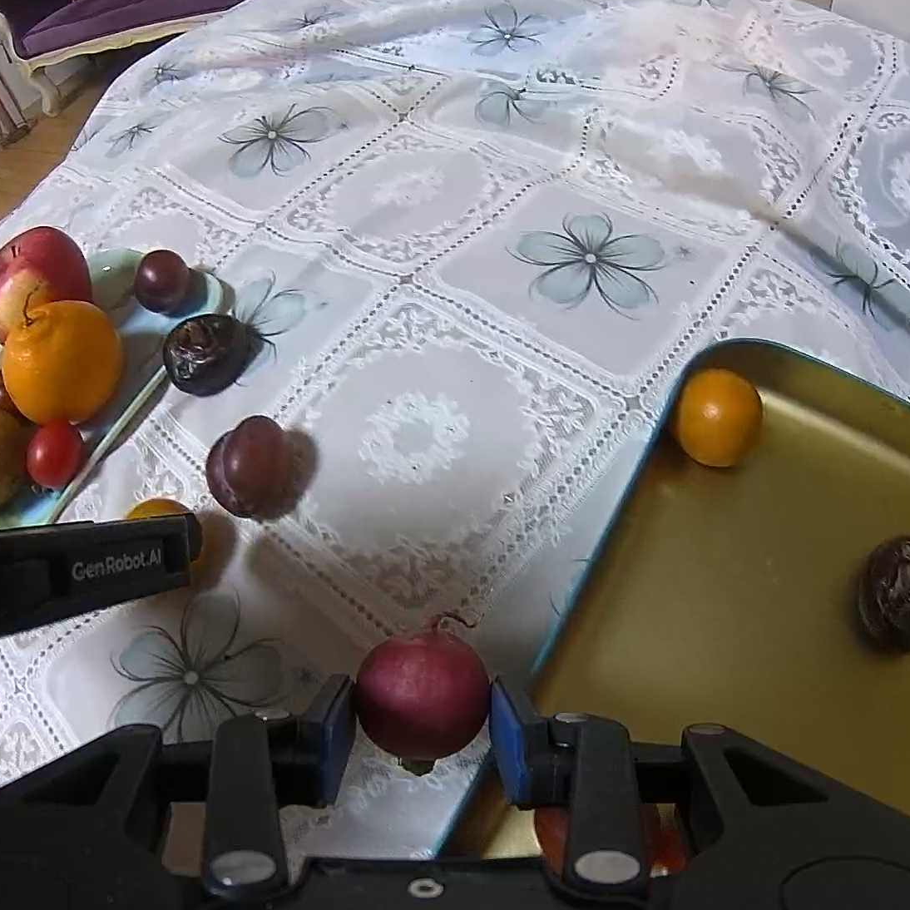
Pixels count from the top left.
Between saying the dark brown fruit at <903, 594> is on the photo's right and saying it is on the photo's left, which is the mistake, the second or the first?
The second.
A laser rangefinder at the camera fires one pulse that strikes both the small orange fruit at <716, 417> and the dark red round fruit at <421, 696>. Does the reflection off the small orange fruit at <716, 417> come back later?
Yes.
Imagine a barrier running down the left edge of the frame. Which would be nearer to it sideways, the dark red round fruit at <421, 696> or the dark brown fruit at <903, 594>?
The dark red round fruit.
If the dark red round fruit at <421, 696> had been mistakenly moved to exactly where the small orange fruit at <716, 417> is, which way would it need to go back in the image, right or left?
Left.
Does the small orange fruit at <716, 417> fail to be farther from the camera than the dark red round fruit at <421, 696>?
No.
